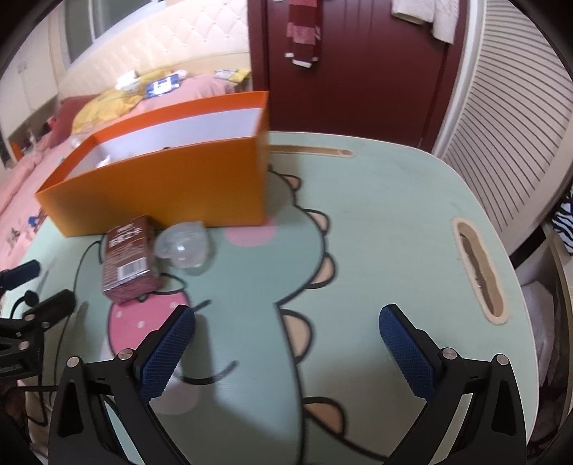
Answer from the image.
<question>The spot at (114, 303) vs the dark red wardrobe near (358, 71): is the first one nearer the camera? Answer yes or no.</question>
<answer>Yes.</answer>
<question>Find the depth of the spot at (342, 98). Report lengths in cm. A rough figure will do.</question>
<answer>71 centimetres.</answer>
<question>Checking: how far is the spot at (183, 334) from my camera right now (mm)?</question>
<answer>96 millimetres.</answer>
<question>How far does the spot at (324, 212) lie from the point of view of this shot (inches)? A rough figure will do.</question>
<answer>7 inches.</answer>
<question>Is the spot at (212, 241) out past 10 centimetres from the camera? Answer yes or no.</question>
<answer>Yes.</answer>
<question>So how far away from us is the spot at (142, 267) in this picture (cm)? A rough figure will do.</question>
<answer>11 centimetres.</answer>
